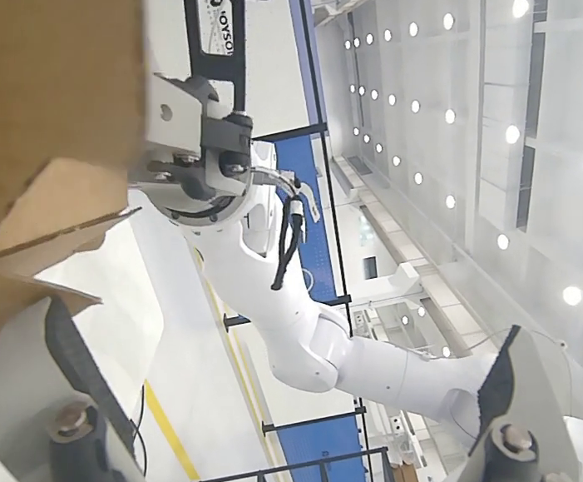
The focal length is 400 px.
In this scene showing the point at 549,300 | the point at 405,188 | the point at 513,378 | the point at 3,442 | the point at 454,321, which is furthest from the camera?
the point at 405,188

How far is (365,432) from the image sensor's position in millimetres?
3675

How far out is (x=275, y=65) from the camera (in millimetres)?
2818

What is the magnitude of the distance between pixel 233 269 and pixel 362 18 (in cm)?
808.3

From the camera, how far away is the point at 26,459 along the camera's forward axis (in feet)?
0.230

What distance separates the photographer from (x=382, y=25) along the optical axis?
740.2 centimetres

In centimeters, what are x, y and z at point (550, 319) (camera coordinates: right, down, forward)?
(327.0, 95.2, 475.9)

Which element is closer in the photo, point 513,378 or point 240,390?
point 513,378

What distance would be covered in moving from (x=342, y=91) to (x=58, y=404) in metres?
7.937

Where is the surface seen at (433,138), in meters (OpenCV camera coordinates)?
(2.297, -1.641, 6.671)

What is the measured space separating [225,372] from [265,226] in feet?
10.297

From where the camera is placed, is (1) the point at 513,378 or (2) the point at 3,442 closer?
(2) the point at 3,442

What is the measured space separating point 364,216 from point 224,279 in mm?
6790

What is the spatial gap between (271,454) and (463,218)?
456.9 centimetres

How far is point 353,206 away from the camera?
23.087ft

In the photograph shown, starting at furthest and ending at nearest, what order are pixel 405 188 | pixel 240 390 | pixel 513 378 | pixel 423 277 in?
pixel 405 188 > pixel 423 277 > pixel 240 390 > pixel 513 378

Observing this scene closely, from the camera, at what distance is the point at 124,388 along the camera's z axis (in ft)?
1.683

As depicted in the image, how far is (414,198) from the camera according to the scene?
733.3 cm

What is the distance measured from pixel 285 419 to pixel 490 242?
3.990m

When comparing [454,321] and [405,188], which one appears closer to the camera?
[454,321]

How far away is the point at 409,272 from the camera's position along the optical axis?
650.9 cm

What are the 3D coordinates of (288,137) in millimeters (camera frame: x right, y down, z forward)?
(-22, -710, 2929)

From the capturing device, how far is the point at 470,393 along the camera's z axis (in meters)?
0.509
